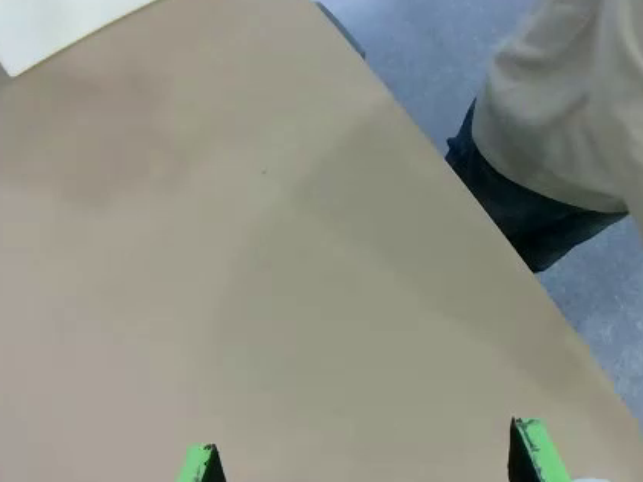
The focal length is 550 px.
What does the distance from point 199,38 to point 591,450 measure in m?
0.655

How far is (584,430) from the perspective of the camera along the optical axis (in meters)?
0.520

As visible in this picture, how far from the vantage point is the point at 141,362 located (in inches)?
20.14

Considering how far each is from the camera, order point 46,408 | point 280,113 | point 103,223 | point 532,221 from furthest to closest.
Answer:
point 532,221 > point 280,113 > point 103,223 > point 46,408

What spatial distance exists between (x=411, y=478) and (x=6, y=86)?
647 mm

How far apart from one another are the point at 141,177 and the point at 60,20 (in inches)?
9.02

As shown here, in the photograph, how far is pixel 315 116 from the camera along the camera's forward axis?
2.031 feet

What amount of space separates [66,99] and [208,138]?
0.188 meters

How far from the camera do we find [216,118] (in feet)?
1.997

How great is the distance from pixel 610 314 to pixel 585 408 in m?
1.136

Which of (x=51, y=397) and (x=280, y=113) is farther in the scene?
(x=280, y=113)

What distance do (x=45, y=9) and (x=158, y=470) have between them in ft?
1.675

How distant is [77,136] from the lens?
0.589 m

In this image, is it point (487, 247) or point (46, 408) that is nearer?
point (46, 408)

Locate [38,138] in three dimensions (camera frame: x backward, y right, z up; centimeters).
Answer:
(-58.5, -32.8, 12.0)

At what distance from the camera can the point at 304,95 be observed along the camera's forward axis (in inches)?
24.70

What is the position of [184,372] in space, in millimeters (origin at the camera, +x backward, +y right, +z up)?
(-512, -132, -124)

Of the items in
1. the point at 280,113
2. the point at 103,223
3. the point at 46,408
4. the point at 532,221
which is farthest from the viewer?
the point at 532,221

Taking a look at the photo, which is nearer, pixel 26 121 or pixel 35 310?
pixel 35 310

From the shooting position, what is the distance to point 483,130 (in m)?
0.742

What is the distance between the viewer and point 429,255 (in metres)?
0.573

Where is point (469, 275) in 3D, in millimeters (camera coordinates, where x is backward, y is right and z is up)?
(-569, 154, -36)

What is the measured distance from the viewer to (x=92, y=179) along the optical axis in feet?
1.878
